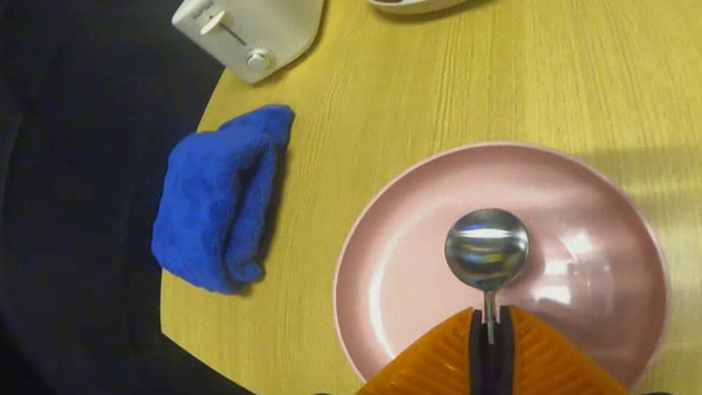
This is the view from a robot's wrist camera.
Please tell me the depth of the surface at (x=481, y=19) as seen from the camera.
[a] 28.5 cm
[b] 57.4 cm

[a] 28.5 cm

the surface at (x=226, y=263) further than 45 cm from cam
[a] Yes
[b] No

[b] No

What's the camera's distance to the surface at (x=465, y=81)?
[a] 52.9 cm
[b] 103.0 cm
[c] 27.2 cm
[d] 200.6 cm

[c] 27.2 cm

